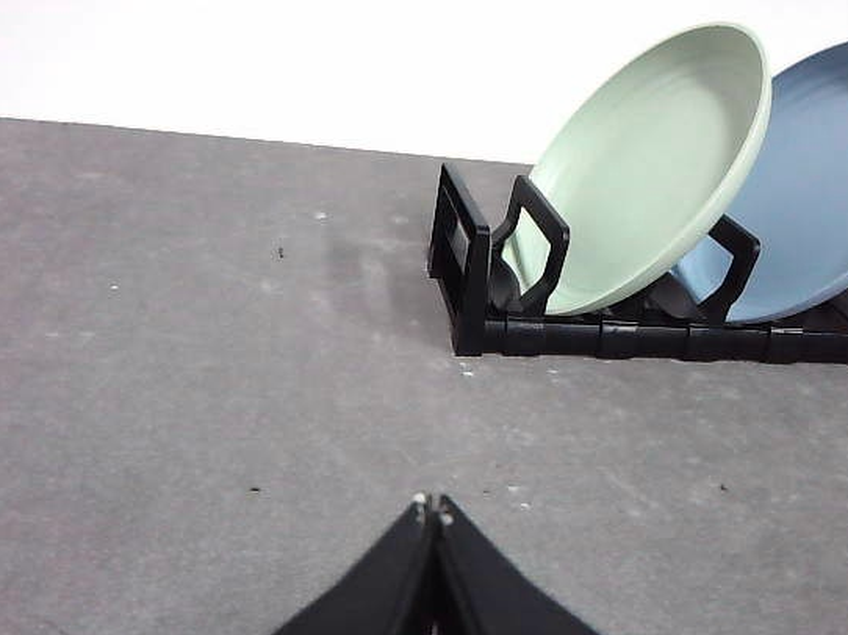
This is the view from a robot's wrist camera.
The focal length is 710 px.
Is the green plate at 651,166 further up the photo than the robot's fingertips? Yes.
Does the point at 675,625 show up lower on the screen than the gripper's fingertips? Yes.
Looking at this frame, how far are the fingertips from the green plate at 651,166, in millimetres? 387 millimetres.
